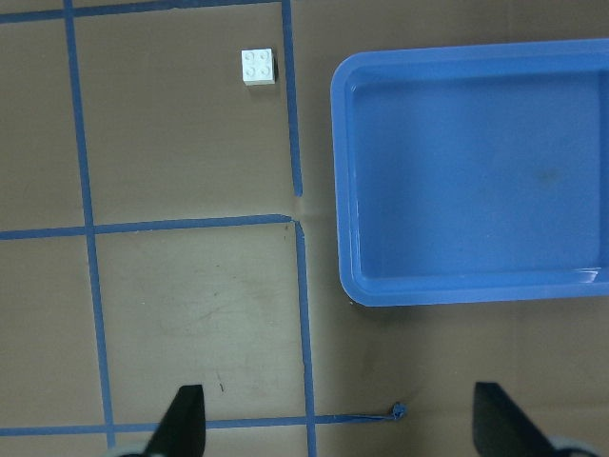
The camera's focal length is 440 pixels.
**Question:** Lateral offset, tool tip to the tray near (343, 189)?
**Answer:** Right 1.0 inches.

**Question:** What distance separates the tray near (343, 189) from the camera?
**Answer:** About 18.3 inches.

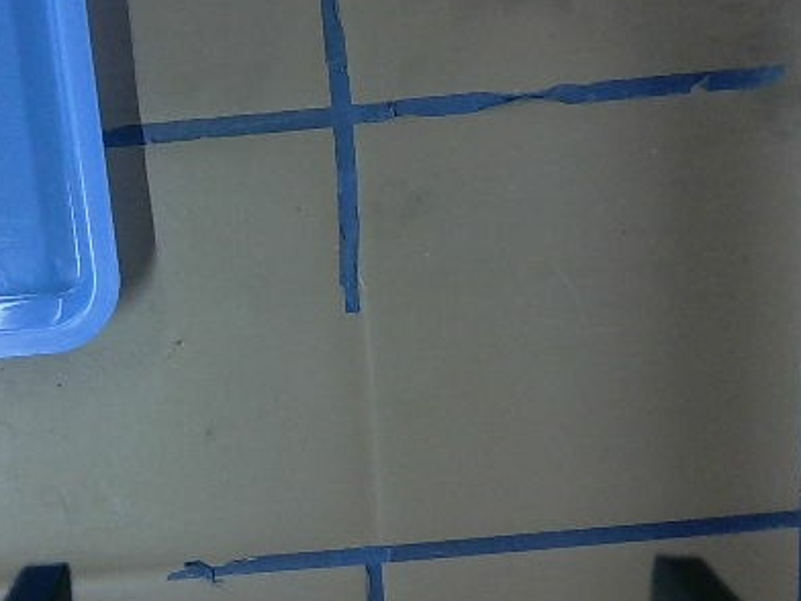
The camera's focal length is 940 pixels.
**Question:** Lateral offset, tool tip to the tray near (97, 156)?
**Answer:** Left 4.1 inches.

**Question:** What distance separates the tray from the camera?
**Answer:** About 17.7 inches.

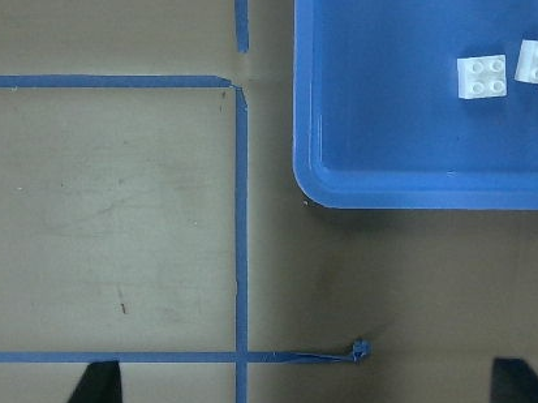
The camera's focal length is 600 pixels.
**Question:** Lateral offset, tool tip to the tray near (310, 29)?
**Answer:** Right 0.9 inches.

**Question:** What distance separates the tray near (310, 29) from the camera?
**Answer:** About 18.1 inches.

